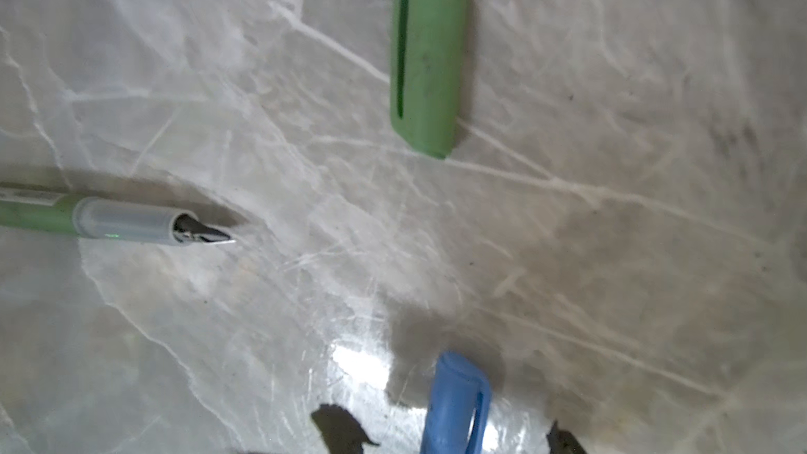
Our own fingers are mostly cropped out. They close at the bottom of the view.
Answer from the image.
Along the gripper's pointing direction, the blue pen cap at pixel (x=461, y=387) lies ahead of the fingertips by 0.9 centimeters.
